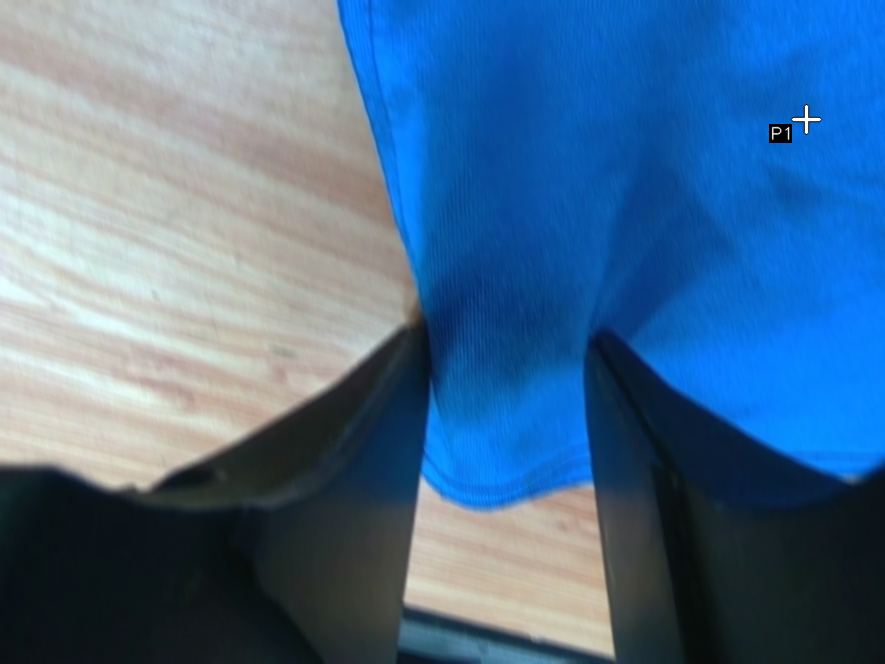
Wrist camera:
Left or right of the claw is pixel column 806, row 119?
right
